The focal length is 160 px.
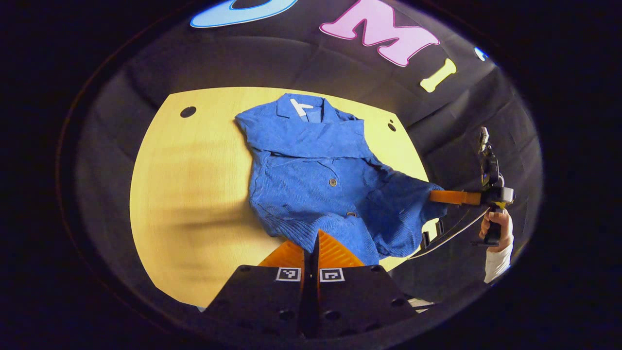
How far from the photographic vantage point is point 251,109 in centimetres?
39.9

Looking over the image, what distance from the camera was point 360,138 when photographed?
0.488m

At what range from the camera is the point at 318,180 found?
39.1cm

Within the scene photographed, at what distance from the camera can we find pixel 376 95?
0.564 meters

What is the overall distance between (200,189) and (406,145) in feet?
2.717

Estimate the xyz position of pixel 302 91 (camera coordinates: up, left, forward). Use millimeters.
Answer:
(388, 33, 519)

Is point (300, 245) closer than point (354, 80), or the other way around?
point (300, 245)

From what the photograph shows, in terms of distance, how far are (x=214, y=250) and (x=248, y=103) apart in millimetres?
503

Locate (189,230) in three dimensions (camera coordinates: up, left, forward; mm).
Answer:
(-131, 276, 254)

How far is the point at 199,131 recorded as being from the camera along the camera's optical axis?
35.9 centimetres

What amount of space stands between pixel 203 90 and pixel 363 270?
701mm

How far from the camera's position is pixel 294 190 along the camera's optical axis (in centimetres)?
36.0

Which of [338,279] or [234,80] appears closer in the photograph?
[338,279]

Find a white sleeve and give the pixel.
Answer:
(496, 263)

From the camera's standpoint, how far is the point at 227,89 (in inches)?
16.82

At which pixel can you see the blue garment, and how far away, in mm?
[316,179], 389 mm

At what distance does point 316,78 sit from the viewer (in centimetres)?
45.6

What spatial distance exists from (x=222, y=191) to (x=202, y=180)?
63 millimetres

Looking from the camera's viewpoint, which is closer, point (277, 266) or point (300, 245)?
point (277, 266)

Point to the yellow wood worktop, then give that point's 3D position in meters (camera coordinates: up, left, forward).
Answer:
[184, 194], at (-0.041, 0.300, 0.279)
